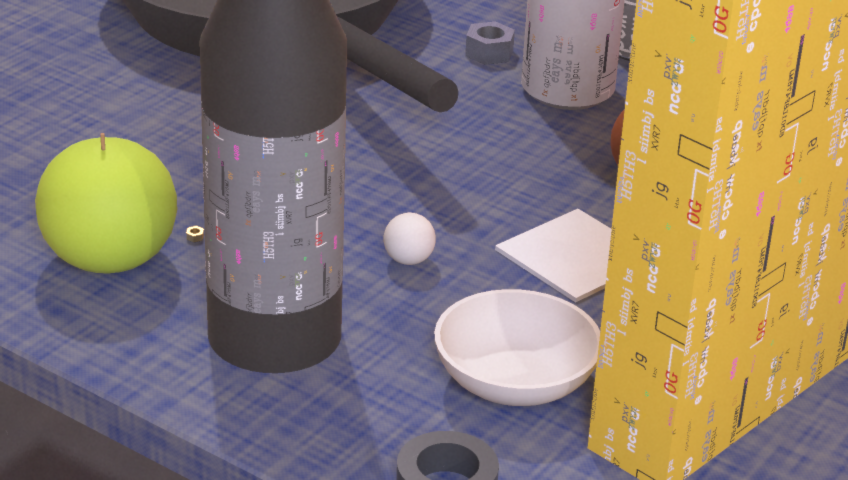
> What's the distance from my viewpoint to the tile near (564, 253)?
Approximately 46.0 inches.
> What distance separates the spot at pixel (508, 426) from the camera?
It's about 40.5 inches away.
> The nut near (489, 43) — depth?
53.8 inches or so.
